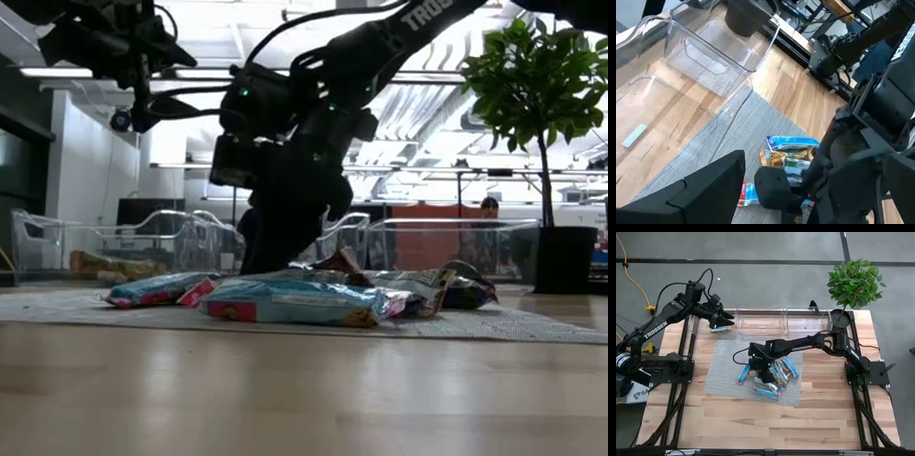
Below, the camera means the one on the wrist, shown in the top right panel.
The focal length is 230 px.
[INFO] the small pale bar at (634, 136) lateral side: left
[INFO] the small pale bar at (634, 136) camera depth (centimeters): 32.0
